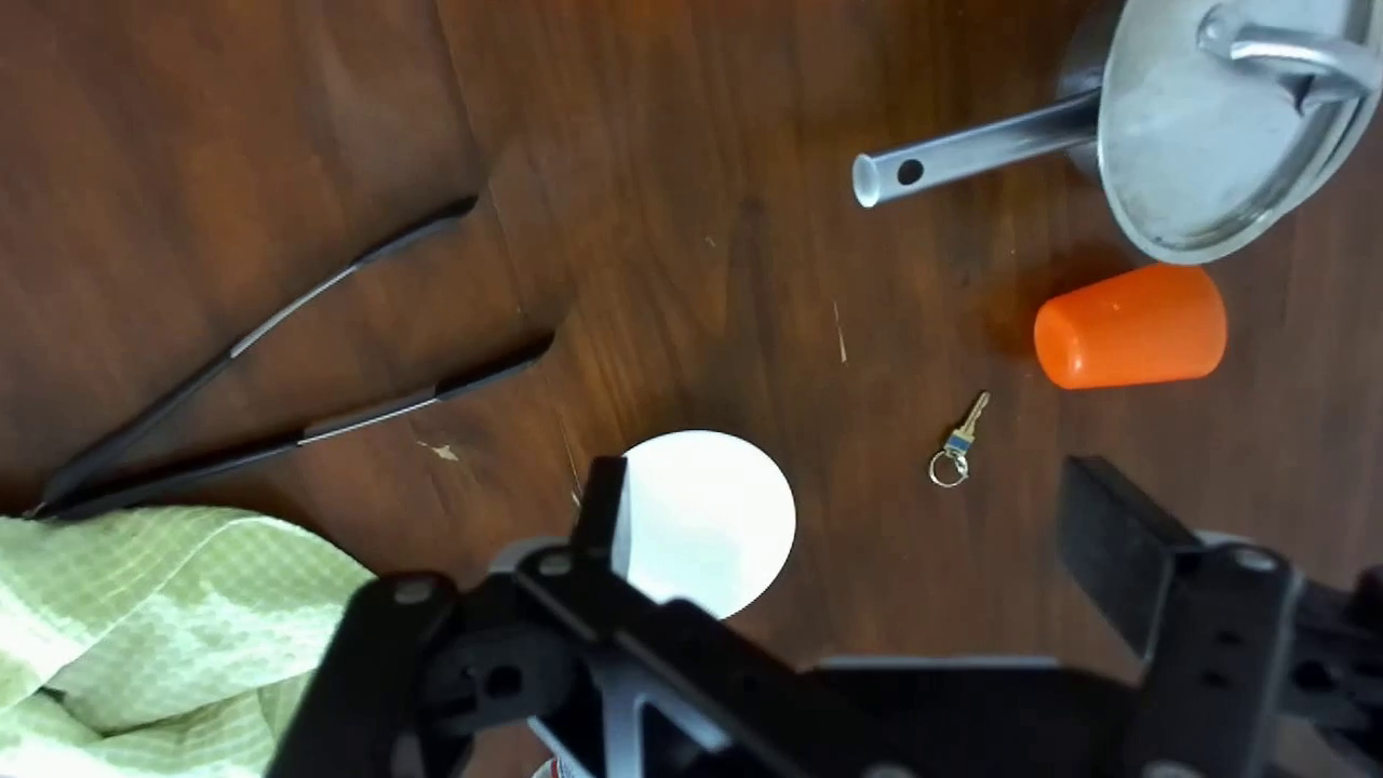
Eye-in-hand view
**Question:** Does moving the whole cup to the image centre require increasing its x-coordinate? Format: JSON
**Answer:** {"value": "no"}

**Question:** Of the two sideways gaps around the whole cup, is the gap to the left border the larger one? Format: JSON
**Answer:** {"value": "yes"}

